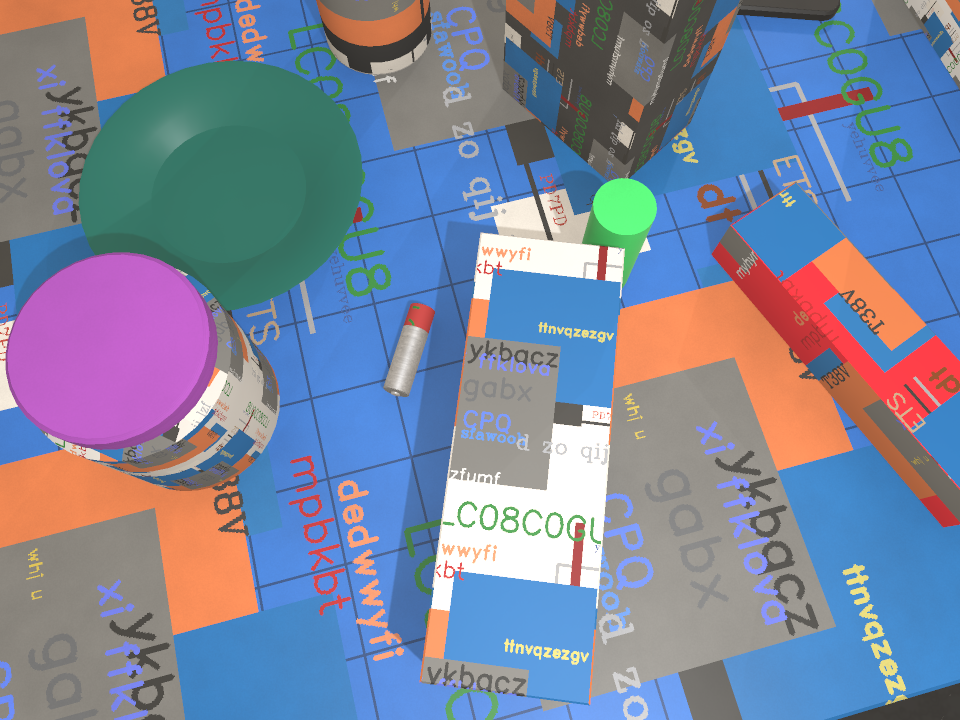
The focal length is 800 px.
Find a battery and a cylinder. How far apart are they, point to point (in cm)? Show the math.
Battery: pixel (409, 350), depth ≈ 42.5 cm
Cylinder: pixel (621, 219), depth ≈ 37.8 cm
Offset across the image ≈ 12.1 cm
Depth offset = 42.5 − 37.8 = 4.7 cm
Distance = √(offset across the image² + depth offset²) = √(12.1² + 4.7²) = 13.0 cm
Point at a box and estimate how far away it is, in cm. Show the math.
Pixel: (528, 473)
Opposite edges: (504, 693), (564, 242)
Apparent size = √((564 − 504)² + (693 − 242)²) = 455 px
True size ≈ 20.1 cm
Distance from the camera = focal length × true size ÷ apparent size = 800 × 20.1 ÷ 455 = 35.3 cm
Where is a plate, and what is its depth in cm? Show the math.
Pixel: (225, 178)
Opposite edges: (104, 125), (347, 228)
Apparent size = √((347 − 104)² + (228 − 125)²) = 264 px
True size ≈ 15.8 cm
Distance from the camera = focal length × true size ÷ apparent size = 800 × 15.8 ÷ 264 = 47.9 cm
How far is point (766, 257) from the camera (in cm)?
41.5
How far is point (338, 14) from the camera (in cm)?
44.5
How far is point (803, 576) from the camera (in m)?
0.40
